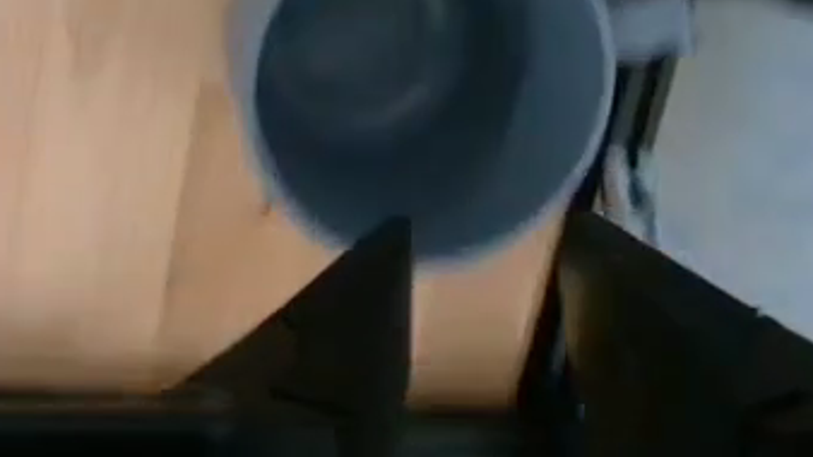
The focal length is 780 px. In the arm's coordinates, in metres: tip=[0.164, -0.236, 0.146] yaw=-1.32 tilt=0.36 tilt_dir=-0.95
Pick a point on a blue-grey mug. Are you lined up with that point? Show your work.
Blue-grey mug: pixel (422, 70)
Where the gripper would land: (272, 75)
Offset right in the picture ≈ 0.051 m
Offset up in the picture ≈ -0.001 m
Picture right, in the arm's axes = (cos(yaw), sin(yaw)) = (cos(-1.32), sin(-1.32)) = (0.248, -0.969)
Picture up, in the arm's axes = (-sin(yaw), cos(yaw)) = (0.969, 0.248)
Move = offset right × picture right + offset up × picture up = 0.051 × (0.248, -0.969) + (-0.001) × (0.969, 0.248) = (0.012, -0.050) m
New position = tip + move = (0.164, -0.236) + (0.012, -0.050) = (0.176, -0.286) m
Distance to move = √(0.012² + (-0.050)²) = 0.051 m
Lined up (within 0.02 m)? 0.051 ≥ 0.02, so no
